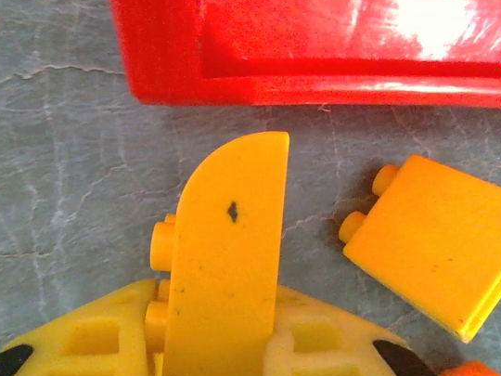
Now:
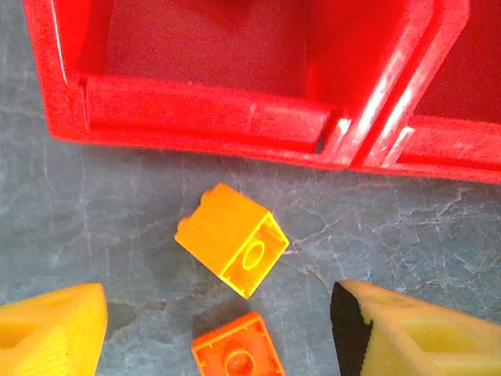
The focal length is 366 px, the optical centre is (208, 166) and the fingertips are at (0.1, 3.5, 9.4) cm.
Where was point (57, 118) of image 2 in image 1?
[144, 59]
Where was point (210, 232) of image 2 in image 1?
[415, 243]
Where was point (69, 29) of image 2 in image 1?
out of view
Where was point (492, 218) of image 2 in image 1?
out of view
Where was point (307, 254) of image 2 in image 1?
out of view
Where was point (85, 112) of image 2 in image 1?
[197, 42]
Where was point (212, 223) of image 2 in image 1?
[415, 227]
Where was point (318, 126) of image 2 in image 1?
out of view
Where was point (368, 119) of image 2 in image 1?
out of view
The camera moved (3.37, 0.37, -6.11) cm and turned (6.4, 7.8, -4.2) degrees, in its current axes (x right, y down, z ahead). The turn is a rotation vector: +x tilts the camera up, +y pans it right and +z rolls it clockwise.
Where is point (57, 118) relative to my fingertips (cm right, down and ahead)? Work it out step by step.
Same point in image 1: (144, 59)
Lens distortion: small
With the camera's turn undone = (144, 59) rotated by (-6.4, -7.8, 4.2) degrees = (100, 93)
Disparity in x = 100 − 57 = 43 px
Pixels from centre = 100 − 208 = -108 px
Depth = (focal length × move right − pixels from centre × move ahead) ÷ disparity = (366 × 3.37 − (-108) × (-6.11)) ÷ 43 = (1233.42 − 659.88) ÷ 43 = 573.54 ÷ 43 = 13.3 cm
Right of the camera = (x − centre x) × depth ÷ focal length = (57 − 208) × 13.3 ÷ 366 = -5.5 cm
Down from the camera = (y − centre y) × depth ÷ focal length = (118 − 166) × 13.3 ÷ 366 = -1.7 cm
From the fingertips = (right, down, depth) − fingertips = (-5.5, -1.7, 13.3) − (0.1, 3.5, 9.4) = (-5.6, -5.2, 3.9) cm
Between the fingers? no
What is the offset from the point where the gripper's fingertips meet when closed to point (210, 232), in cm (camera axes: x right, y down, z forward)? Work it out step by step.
Same point in image 1: (415, 243)
Lens distortion: small
With the camera's turn undone = (415, 243) rotated by (-6.4, -7.8, 4.2) degrees = (352, 293)
Disparity in x = 352 − 210 = 142 px
Pixels from centre = 352 − 208 = 144 px
Depth = (focal length × move right − pixels from centre × move ahead) ÷ disparity = (366 × 3.37 − 144 × (-6.11)) ÷ 142 = (1233.42 − (-879.84)) ÷ 142 = 2113.26 ÷ 142 = 14.9 cm
Right of the camera = (x − centre x) × depth ÷ focal length = (210 − 208) × 14.9 ÷ 366 = 0.1 cm
Down from the camera = (y − centre y) × depth ÷ focal length = (232 − 166) × 14.9 ÷ 366 = 2.7 cm
From the fingertips = (right, down, depth) − fingertips = (0.1, 2.7, 14.9) − (0.1, 3.5, 9.4) = (0.0, -0.8, 5.5) cm
Between the fingers? no
